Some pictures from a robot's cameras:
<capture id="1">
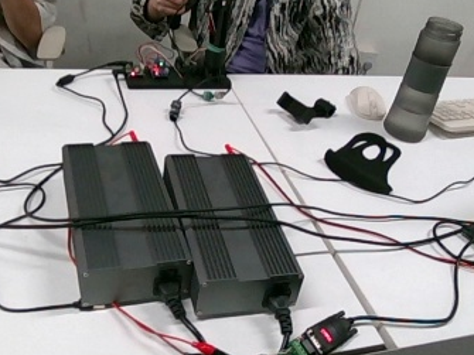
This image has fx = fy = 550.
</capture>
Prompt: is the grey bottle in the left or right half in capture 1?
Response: right

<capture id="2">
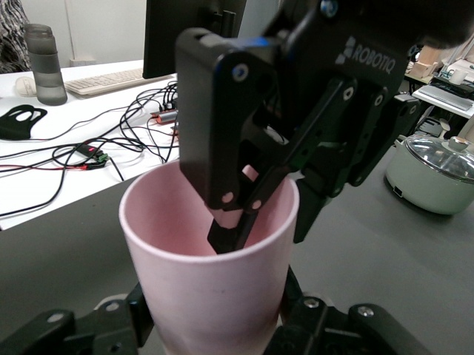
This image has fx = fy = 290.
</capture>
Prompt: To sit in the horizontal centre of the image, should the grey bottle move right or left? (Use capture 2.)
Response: right

